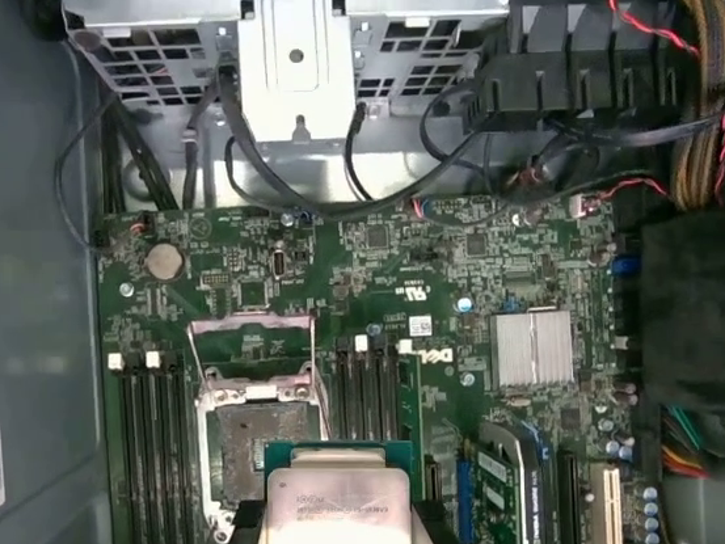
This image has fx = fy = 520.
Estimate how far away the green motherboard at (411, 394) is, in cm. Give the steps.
Real span: about 29.7 cm
Edge pixels: (105, 402), (611, 389)
Span in the image = sqrt((611 - 105)^2 + (402 - 389)^2) = 506 px
Depth = focal length * real span / span in the image = 520 * 29.7 / 506 = 30.5 cm
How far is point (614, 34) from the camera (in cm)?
23.1
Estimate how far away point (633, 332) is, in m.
0.302
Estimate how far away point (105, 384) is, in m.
0.297
